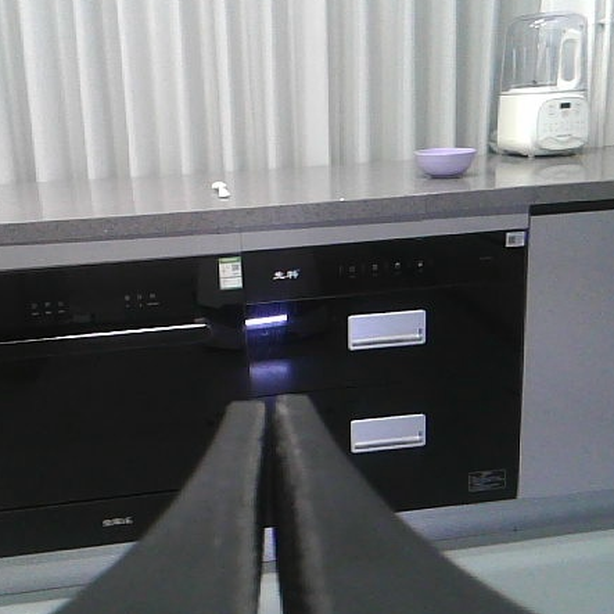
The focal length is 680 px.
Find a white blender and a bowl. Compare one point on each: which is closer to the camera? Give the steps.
White blender: pixel (544, 100), depth ≈ 173.7 cm
Bowl: pixel (444, 162), depth ≈ 148.8 cm
Depths: 148.8 < 173.7
Answer: bowl
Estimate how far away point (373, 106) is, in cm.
192.7
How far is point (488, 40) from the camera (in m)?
1.896
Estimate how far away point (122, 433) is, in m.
1.390
